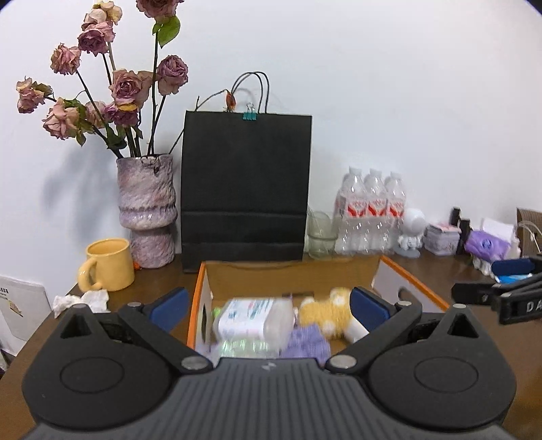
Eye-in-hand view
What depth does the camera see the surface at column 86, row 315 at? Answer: approx. 71mm
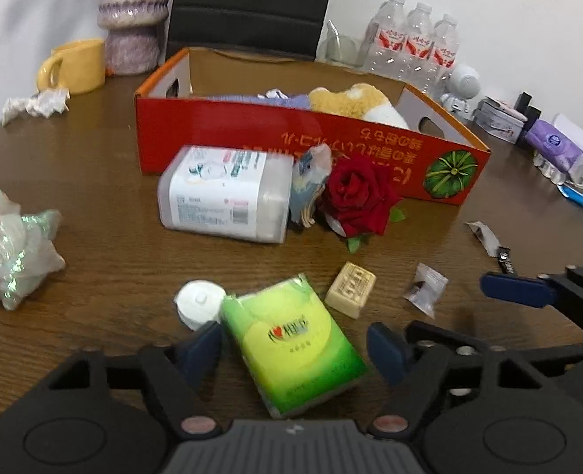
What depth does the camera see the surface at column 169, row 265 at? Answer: approx. 198mm
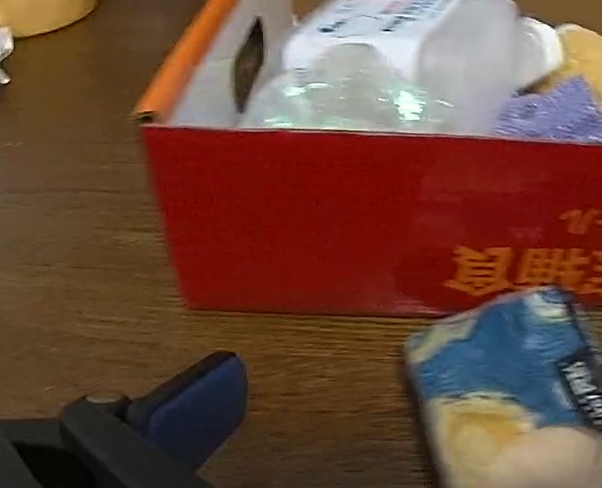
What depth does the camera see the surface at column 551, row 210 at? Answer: approx. 176mm
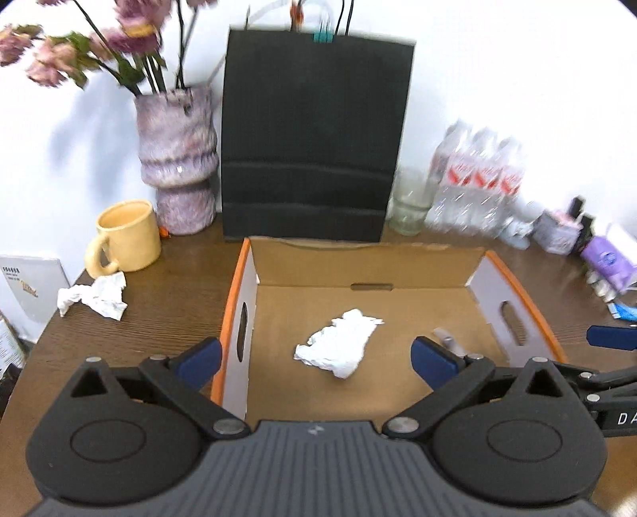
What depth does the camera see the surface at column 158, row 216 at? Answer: approx. 468mm
